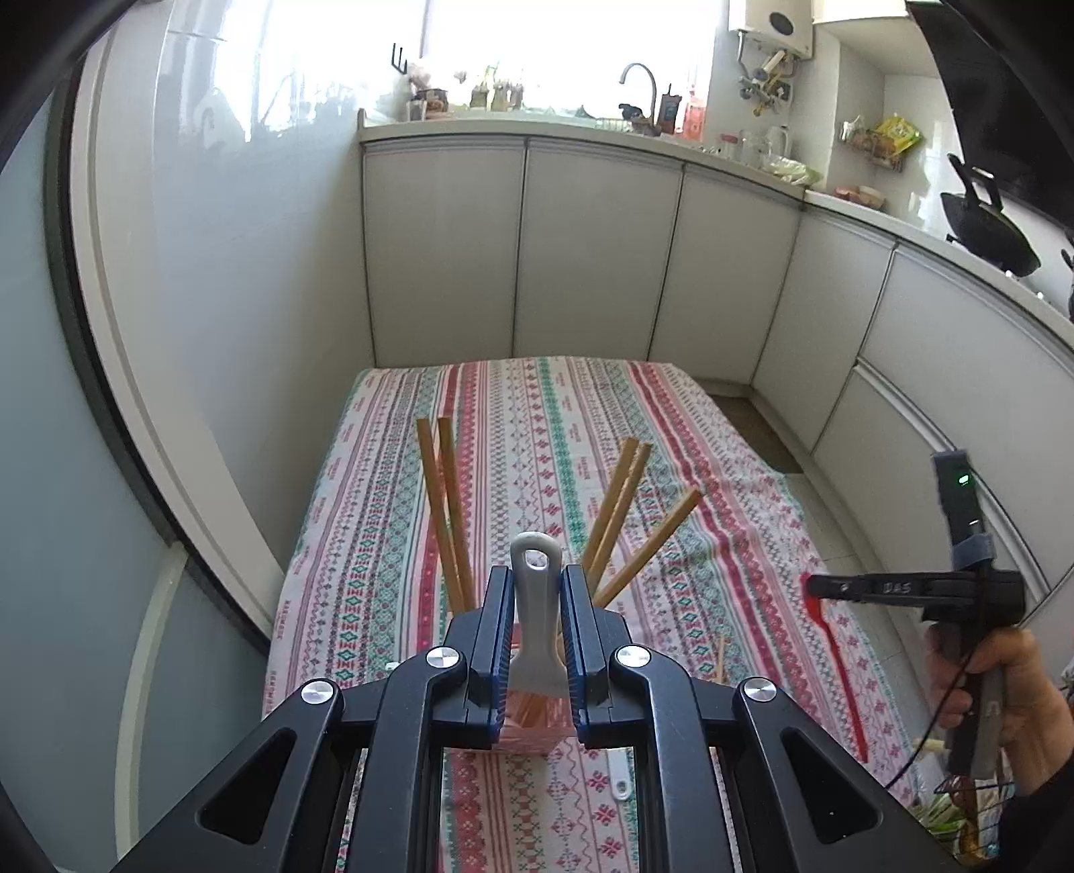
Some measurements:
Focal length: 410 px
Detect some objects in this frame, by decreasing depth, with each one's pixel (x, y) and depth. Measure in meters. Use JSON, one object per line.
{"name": "wooden chopstick", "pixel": [456, 599], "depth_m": 0.225}
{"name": "wooden chopstick", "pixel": [629, 447], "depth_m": 0.215}
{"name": "wooden chopstick", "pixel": [603, 597], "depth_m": 0.215}
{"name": "wooden chopstick", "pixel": [448, 458], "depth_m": 0.212}

